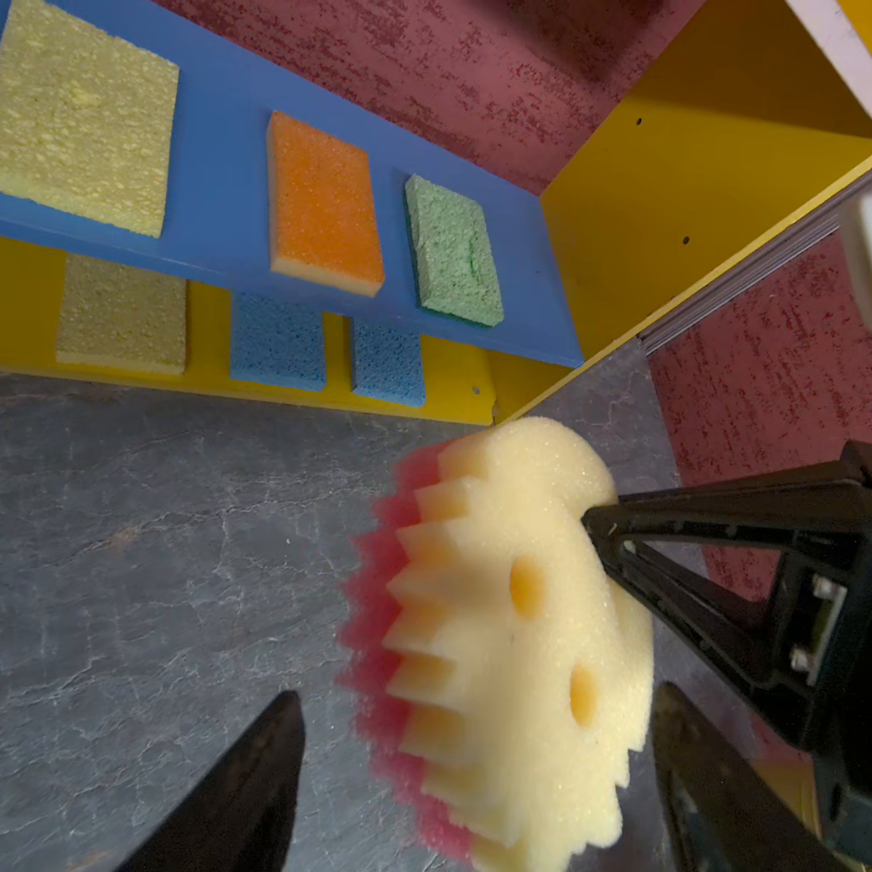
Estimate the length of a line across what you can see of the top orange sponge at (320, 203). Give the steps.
Real span ≈ 7.3 cm
Edge pixels: (270, 205), (373, 202)
Apparent span = sqrt((373 - 270)^2 + (205 - 202)^2) = 103 px
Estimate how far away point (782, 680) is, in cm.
12.8
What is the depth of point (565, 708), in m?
0.120
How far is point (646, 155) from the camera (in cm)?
43.6
